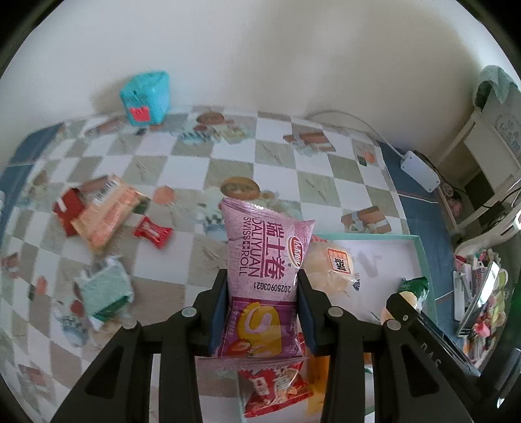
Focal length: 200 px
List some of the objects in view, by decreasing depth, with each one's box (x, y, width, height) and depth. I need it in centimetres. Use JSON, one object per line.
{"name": "white power adapter", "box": [401, 151, 39, 41], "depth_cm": 35.7}
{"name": "green snack package", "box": [132, 197, 19, 18], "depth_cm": 22.4}
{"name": "red snack package", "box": [134, 216, 39, 33], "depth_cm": 20.1}
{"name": "green snack package", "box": [398, 277, 31, 33], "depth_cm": 19.0}
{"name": "clear wrapped bread", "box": [302, 242, 56, 53], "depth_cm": 17.5}
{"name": "orange snack package", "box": [71, 175, 73, 78], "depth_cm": 17.2}
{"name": "green snack package", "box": [76, 256, 58, 66], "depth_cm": 15.0}
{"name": "red snack package", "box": [239, 361, 74, 57], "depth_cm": 12.2}

